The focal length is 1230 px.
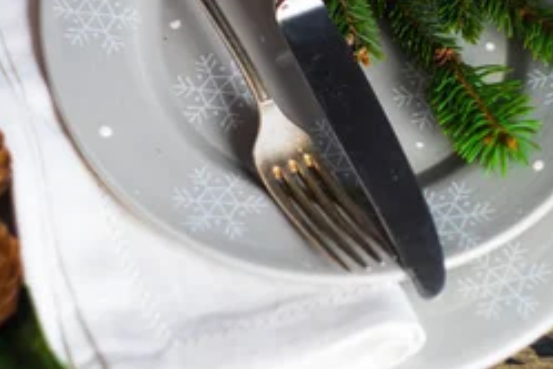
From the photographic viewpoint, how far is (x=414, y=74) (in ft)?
2.11

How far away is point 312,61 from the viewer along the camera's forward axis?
613mm

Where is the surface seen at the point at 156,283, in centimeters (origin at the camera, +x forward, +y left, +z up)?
(59, 6, -5)

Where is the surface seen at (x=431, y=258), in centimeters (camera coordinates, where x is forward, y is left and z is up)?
(58, -7, -4)

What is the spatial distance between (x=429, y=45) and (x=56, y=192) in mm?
200

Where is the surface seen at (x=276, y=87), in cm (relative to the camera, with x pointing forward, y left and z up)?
(64, 0, 5)

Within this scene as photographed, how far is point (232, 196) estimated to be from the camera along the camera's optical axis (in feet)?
1.95

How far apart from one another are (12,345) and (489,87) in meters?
0.26

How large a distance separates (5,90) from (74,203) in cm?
7

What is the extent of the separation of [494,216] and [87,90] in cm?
21

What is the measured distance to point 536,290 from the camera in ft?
1.98

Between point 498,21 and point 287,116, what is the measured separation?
12 centimetres

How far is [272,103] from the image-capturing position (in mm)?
617

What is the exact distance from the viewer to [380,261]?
0.58 m

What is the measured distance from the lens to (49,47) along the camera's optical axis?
2.00 feet

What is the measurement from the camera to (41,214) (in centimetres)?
59

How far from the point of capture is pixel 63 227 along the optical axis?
1.94 feet

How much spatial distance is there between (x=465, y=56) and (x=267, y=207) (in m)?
0.14
